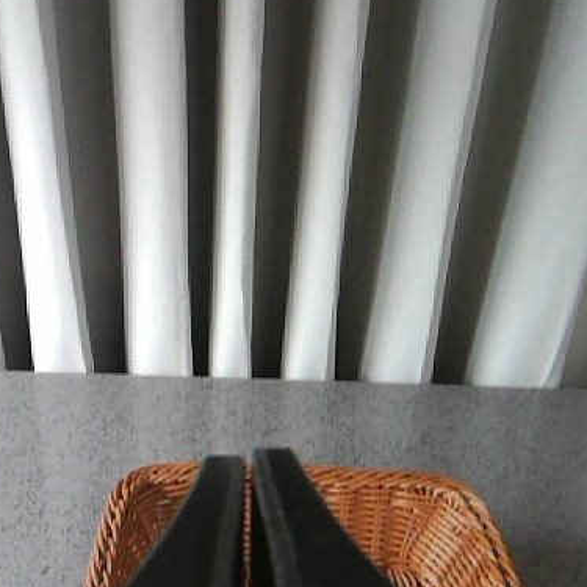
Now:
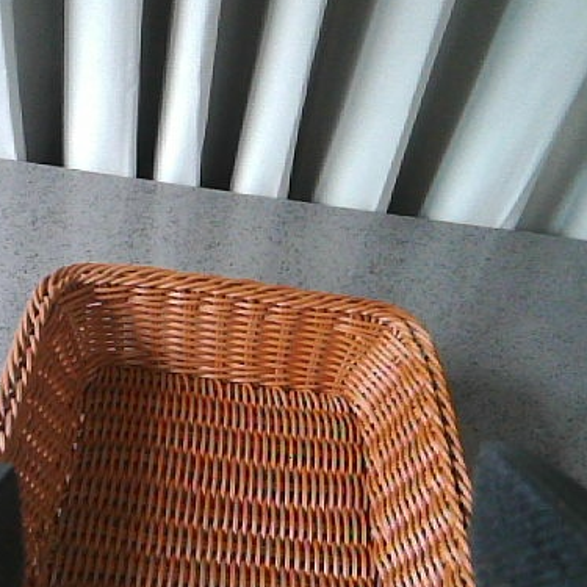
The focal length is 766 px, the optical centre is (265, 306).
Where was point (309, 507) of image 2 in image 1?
out of view
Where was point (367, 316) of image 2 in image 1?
[421, 489]
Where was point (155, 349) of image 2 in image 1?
hidden
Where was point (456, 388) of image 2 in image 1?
[522, 553]
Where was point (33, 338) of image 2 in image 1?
[111, 541]
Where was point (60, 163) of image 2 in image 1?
[124, 370]
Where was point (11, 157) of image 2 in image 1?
[81, 370]
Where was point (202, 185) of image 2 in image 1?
[254, 375]
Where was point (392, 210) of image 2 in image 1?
[435, 380]
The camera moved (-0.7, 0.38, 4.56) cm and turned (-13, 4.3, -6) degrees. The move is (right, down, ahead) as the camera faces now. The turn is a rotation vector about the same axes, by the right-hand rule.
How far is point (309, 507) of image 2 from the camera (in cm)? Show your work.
Match in image 1: out of view, so can't triangulate
Estimated depth ≈ 43.0 cm
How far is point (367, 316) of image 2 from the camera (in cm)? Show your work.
Match in image 1: (421, 489)
Lens distortion: small
Corrected for the turn = (421, 489) rotated by (13, -4.3, 6) degrees = (348, 323)
Disparity in x = 348 − 367 = -19 px
Pixels from centre = 348 − 265 = 83 px
Depth = (focal length × move right − pixels from centre × move ahead) / disparity = (766 × (-0.7) − 83 × 4.56) / (-19) = (-536.2 − 378.48) / (-19) = -914.68 / (-19) = 48.1 cm
